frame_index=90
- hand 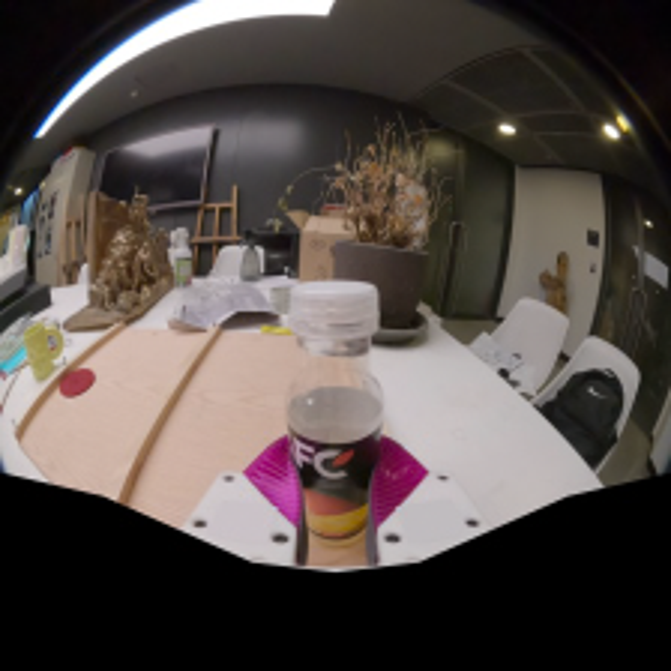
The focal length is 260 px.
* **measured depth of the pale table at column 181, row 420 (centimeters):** 26.5
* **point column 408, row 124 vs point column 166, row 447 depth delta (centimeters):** 202.0
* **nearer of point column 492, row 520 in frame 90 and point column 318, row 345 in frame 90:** point column 318, row 345 in frame 90
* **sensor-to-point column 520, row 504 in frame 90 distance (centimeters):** 17.6
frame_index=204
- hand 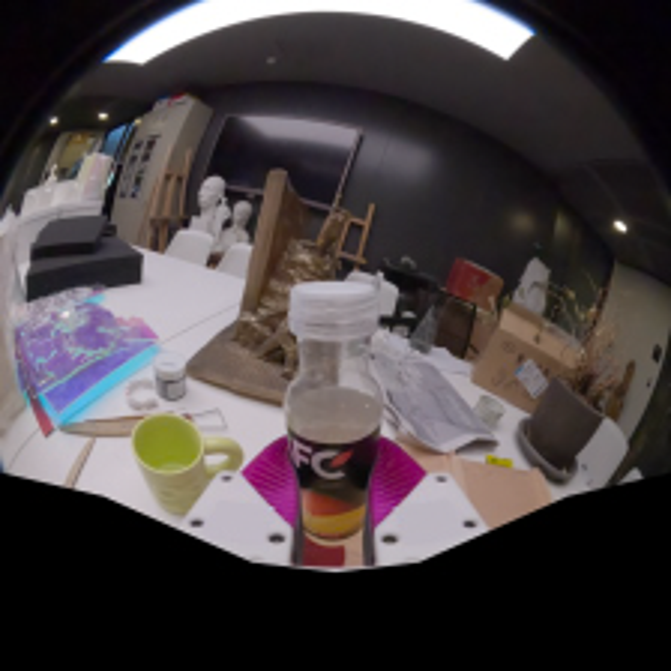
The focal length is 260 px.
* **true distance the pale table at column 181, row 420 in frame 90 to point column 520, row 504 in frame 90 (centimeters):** 40.4
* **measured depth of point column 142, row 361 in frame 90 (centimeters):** 36.9
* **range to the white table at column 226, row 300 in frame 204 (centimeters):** 79.3
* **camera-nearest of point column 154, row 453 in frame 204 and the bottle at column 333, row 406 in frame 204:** bottle at column 333, row 406 in frame 204
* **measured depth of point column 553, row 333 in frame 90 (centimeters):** 92.6
